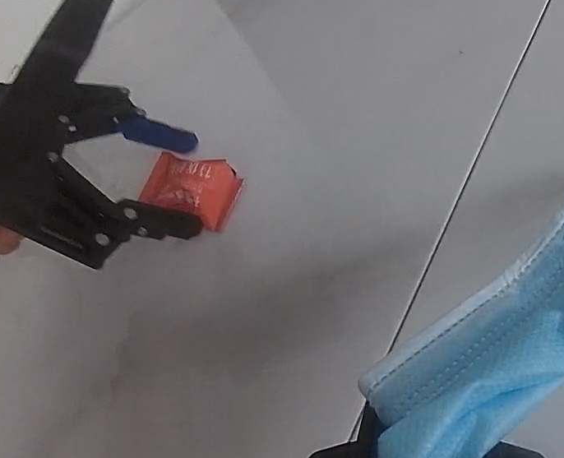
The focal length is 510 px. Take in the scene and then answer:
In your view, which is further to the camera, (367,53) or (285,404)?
(367,53)

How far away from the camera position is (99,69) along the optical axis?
0.705 metres

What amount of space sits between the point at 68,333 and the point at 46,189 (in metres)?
0.151

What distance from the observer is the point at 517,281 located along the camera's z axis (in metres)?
0.103

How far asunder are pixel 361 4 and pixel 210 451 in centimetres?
35.6

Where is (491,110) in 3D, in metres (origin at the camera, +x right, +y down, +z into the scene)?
(0.112, -0.068, 0.258)

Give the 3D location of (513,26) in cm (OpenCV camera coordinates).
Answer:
(14.3, -13.8, 29.1)

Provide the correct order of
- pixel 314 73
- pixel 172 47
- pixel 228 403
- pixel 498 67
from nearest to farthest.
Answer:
pixel 228 403 → pixel 498 67 → pixel 314 73 → pixel 172 47

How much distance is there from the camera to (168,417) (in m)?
0.262

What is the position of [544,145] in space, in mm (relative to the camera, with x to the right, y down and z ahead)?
(128, -45, 226)

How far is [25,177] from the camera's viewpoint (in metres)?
0.246

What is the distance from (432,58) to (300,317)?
18.8cm

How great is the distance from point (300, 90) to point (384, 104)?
0.263 ft

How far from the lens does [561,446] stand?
14.9cm

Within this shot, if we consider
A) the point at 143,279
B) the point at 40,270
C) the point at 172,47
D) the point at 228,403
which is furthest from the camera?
the point at 172,47

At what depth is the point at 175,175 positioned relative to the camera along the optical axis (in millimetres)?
337

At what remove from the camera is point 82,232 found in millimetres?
263

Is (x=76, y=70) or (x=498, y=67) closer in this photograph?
(x=76, y=70)

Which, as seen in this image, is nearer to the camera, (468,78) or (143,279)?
(468,78)

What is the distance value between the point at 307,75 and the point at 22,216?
22.6 centimetres

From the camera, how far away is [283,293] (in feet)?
0.862

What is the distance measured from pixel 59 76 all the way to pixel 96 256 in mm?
97

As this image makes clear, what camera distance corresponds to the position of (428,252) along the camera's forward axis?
0.228m
